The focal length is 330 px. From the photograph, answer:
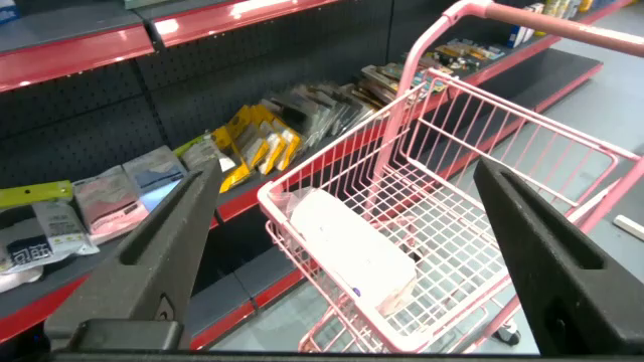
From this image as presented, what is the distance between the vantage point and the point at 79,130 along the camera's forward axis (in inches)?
31.28

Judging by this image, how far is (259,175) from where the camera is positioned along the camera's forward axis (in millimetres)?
851

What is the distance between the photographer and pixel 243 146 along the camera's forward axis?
0.895m

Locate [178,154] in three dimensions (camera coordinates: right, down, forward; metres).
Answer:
(-0.373, -0.068, 0.905)

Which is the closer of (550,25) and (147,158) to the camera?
(550,25)

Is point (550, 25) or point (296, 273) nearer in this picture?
point (550, 25)

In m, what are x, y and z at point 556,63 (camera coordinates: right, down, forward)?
(1.519, -0.732, 2.095)

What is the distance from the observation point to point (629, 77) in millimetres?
2226

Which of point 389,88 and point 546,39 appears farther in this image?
point 546,39

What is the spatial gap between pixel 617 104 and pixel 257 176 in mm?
2413

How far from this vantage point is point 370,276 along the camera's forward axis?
0.435 metres

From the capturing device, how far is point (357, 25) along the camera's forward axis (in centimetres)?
111.0

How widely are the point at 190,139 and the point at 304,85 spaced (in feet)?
1.269

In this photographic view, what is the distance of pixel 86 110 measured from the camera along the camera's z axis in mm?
779

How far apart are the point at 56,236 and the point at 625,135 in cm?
262.9

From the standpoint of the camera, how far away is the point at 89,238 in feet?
2.338

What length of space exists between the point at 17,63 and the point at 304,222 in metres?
0.419
